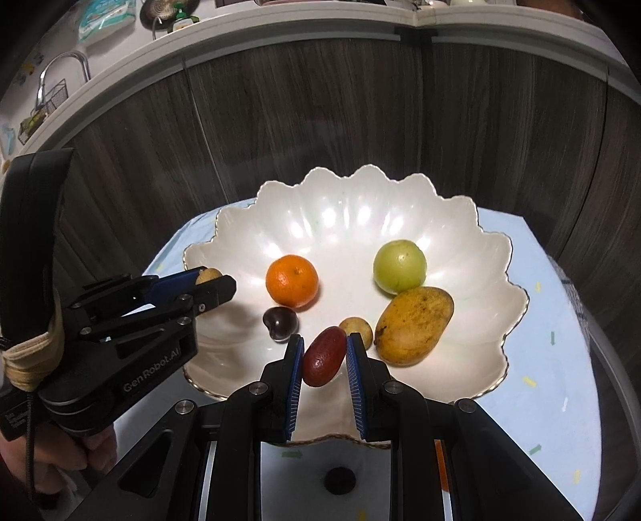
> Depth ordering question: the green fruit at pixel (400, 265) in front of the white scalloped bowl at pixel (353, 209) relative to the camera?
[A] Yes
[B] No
A
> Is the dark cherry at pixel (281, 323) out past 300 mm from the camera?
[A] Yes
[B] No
B
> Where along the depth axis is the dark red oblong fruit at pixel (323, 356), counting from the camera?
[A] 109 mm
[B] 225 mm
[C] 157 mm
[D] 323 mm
A
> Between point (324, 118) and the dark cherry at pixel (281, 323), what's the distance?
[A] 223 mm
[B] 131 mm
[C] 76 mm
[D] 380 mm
D
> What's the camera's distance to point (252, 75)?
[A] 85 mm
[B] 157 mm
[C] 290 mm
C
